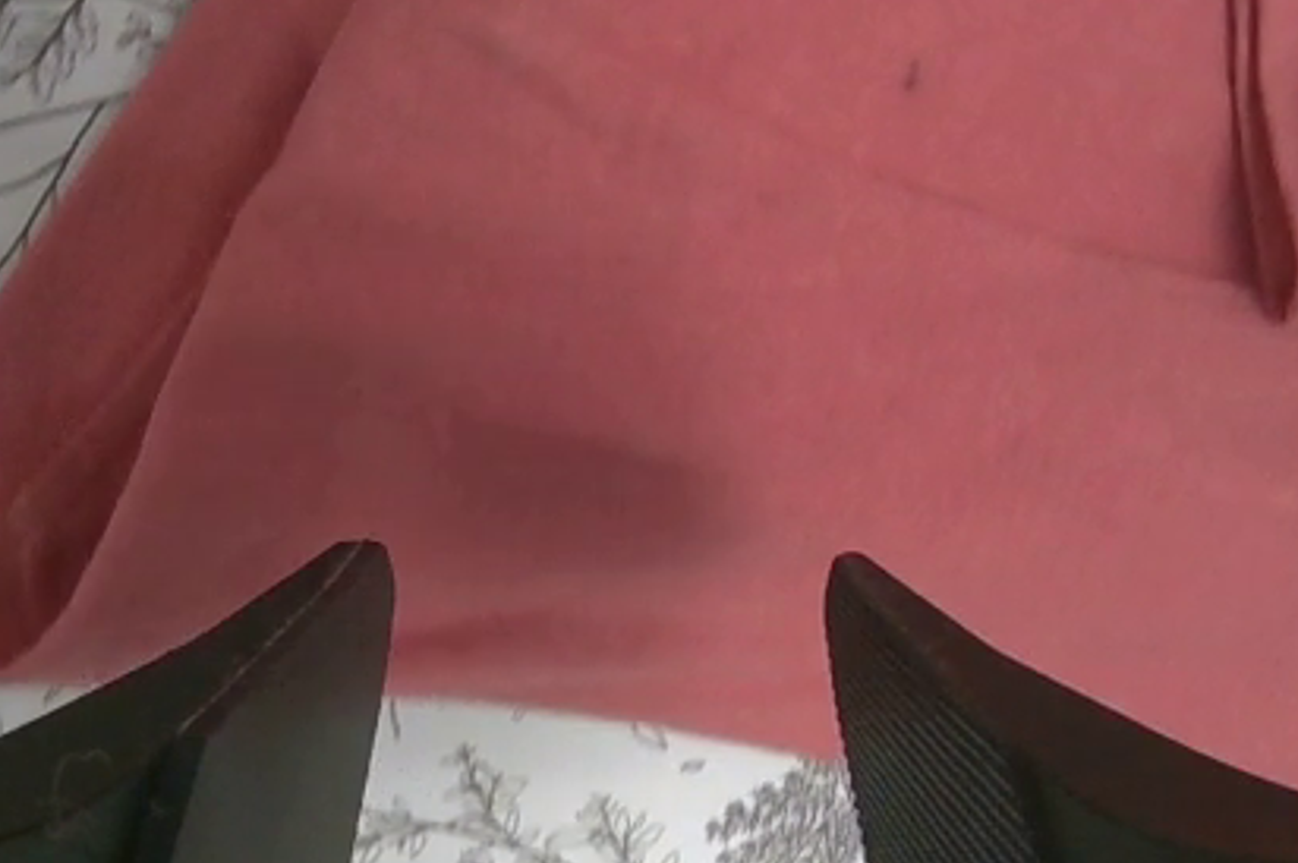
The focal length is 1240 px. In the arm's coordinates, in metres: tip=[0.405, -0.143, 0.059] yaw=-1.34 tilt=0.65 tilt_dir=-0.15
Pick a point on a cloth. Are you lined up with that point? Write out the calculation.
Cloth: at (1016, 133)
Spot straight below the gripper: (543, 501)
Gap right in the picture ≈ 0.071 m
Gap up in the picture ≈ 0.050 m
Picture right, in the arm's axes = (cos(yaw), sin(yaw)) = (cos(-1.34), sin(-1.34)) = (0.229, -0.973)
Picture up, in the arm's axes = (-sin(yaw), cos(yaw)) = (0.973, 0.229)
Move = gap right · picture right + gap up · picture up = 0.071 · (0.229, -0.973) + 0.050 · (0.973, 0.229) = (0.065, -0.058) m
Target = tip + move = (0.405, -0.143) + (0.065, -0.058) = (0.470, -0.201) m
Length of the move = √(0.065² + (-0.058)²) = 0.087 m
Lined up (within 0.02 m)? 0.087 ≥ 0.02, so no
